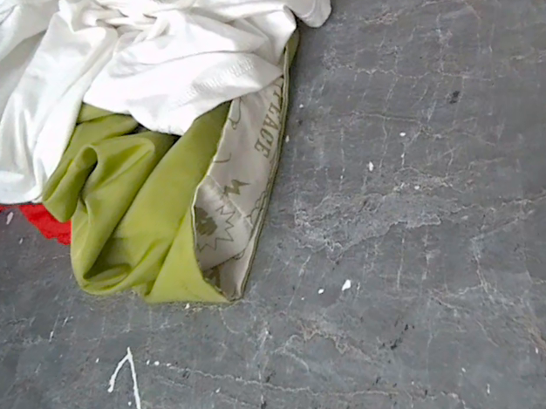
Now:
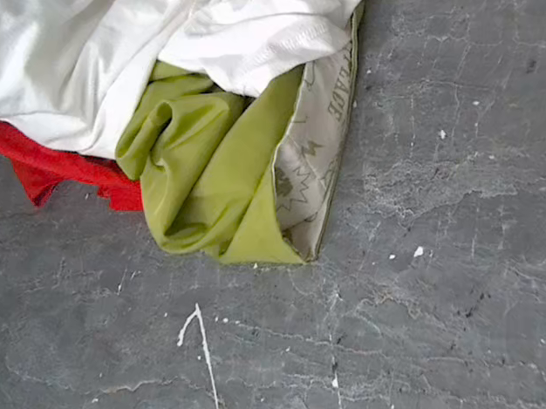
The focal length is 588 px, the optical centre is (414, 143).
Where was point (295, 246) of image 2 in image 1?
[219, 285]
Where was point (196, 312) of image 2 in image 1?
[128, 356]
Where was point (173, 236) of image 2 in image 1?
[94, 278]
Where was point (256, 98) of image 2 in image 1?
[181, 137]
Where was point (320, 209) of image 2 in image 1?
[247, 247]
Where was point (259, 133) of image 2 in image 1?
[182, 173]
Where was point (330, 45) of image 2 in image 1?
[256, 81]
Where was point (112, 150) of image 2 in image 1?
[38, 194]
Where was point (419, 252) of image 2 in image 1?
[346, 285]
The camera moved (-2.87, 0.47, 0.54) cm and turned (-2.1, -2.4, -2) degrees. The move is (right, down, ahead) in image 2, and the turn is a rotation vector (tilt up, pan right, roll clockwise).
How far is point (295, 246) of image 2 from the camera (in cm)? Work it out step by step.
In image 1: (219, 285)
Lens distortion: small, but non-square pixels can throw off triangulation
Estimated depth ≈ 35.4 cm
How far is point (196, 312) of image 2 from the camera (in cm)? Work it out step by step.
In image 1: (128, 356)
Lens distortion: small, but non-square pixels can throw off triangulation
Estimated depth ≈ 37.1 cm
